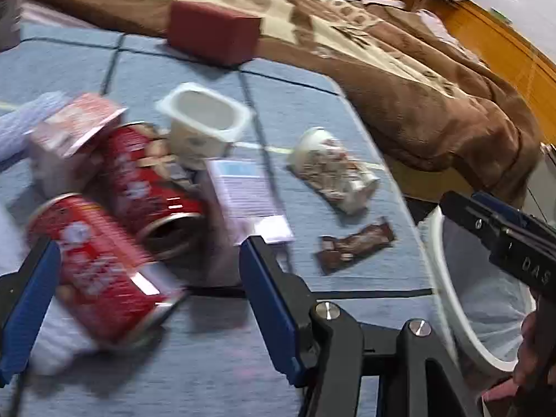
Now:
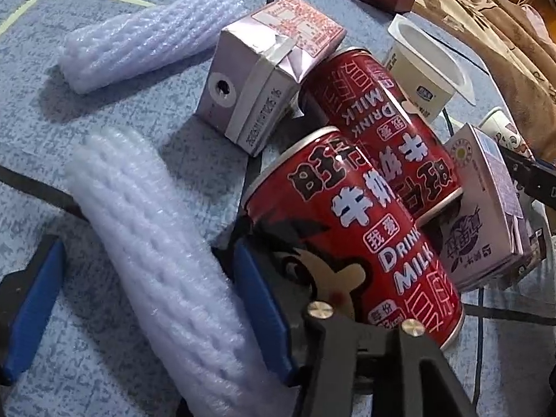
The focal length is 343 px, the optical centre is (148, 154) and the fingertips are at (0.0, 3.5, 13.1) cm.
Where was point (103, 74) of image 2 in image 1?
out of view
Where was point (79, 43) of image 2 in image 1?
out of view
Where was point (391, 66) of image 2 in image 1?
[171, 126]
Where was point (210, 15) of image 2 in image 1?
[41, 115]
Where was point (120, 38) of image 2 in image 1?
out of view
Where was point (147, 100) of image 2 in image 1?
[4, 178]
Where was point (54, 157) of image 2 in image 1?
out of view
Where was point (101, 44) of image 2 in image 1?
out of view
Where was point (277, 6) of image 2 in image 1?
[69, 106]
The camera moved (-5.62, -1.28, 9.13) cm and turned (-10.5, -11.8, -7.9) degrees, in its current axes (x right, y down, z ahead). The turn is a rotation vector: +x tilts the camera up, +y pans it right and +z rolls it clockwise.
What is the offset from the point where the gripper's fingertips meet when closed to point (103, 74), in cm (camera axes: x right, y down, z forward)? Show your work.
In image 1: out of view, so can't triangulate
Depth by eye ≈ 14.9 cm
Right of the camera = (x - centre x) · depth / focal length = (103 - 148) · 14.9 / 343 = -2.0 cm
Down from the camera = (y - centre y) · depth / focal length = (74 - 154) · 14.9 / 343 = -3.5 cm
From the fingertips = (right, down, depth) - fingertips = (-2.0, -3.5, 14.9) - (0.0, 3.5, 13.1) = (-2.0, -7.0, 1.8) cm
Is that point where the fingertips would close? no
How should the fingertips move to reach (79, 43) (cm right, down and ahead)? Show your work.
In image 1: out of view, so can't triangulate
Depth by eye ≈ 14.3 cm
Right of the camera ≈ -3.0 cm
Down from the camera ≈ -4.9 cm
From the fingertips = (right, down, depth) - fingertips = (-3.0, -4.9, 14.3) - (0.0, 3.5, 13.1) = (-3.0, -8.4, 1.2) cm
Is that point where the fingertips would close? no
